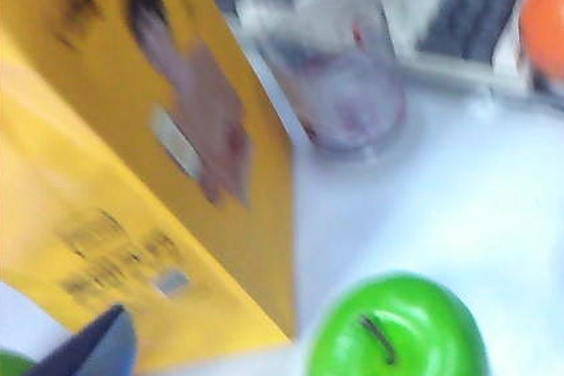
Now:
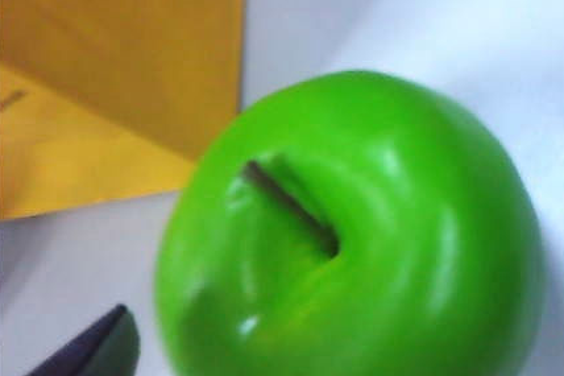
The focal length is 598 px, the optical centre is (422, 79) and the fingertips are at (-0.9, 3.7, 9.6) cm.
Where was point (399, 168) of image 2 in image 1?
[427, 319]
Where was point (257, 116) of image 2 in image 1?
[353, 296]
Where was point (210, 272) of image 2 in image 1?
[338, 373]
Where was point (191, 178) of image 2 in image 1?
[316, 330]
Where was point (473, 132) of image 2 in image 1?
[457, 302]
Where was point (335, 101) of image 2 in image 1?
[393, 288]
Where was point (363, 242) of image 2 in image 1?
[411, 354]
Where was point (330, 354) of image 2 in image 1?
out of view
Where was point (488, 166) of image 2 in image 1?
[464, 318]
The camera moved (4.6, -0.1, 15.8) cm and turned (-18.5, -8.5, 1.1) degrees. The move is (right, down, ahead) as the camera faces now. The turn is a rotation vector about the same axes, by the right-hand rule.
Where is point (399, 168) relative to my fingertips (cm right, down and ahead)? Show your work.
Match in image 1: (427, 319)
Lens distortion: small
Corrected for the turn = (427, 319) rotated by (18.5, 8.5, -1.1) degrees = (516, 115)
Parallax in x = 516 - 399 = 117 px
Pixels from centre = 516 - 422 = 94 px
Depth = (focal length * move right - pixels from centre * move ahead) / parallax = (598 * 4.6 - 94 * 15.8) / 117 = (2750.8 - 1485.2) / 117 = 1265.6 / 117 = 10.8 cm
Right of the camera = (x - centre x) * depth / focal length = (399 - 422) * 10.8 / 598 = -0.4 cm
Down from the camera = (y - centre y) * depth / focal length = (168 - 79) * 10.8 / 598 = 1.6 cm
Offset = (right, down, depth) - fingertips = (-0.4, 1.6, 10.8) - (-0.9, 3.7, 9.6) = (0.5, -2.1, 1.2) cm
Is that point where the fingertips would close? no
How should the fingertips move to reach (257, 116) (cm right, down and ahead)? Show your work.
Match in image 1: (353, 296)
Lens distortion: small
Corrected for the turn = (353, 296) rotated by (18.5, 8.5, -1.1) degrees = (446, 94)
Parallax in x = 446 - 257 = 189 px
Pixels from centre = 446 - 422 = 24 px
Depth = (focal length * move right - pixels from centre * move ahead) / parallax = (598 * 4.6 - 24 * 15.8) / 189 = (2750.8 - 379.2) / 189 = 2371.6 / 189 = 12.5 cm
Right of the camera = (x - centre x) * depth / focal length = (257 - 422) * 12.5 / 598 = -3.4 cm
Down from the camera = (y - centre y) * depth / focal length = (116 - 79) * 12.5 / 598 = 0.8 cm
Offset = (right, down, depth) - fingertips = (-3.4, 0.8, 12.5) - (-0.9, 3.7, 9.6) = (-2.5, -2.9, 2.9) cm
Is that point where the fingertips would close? no
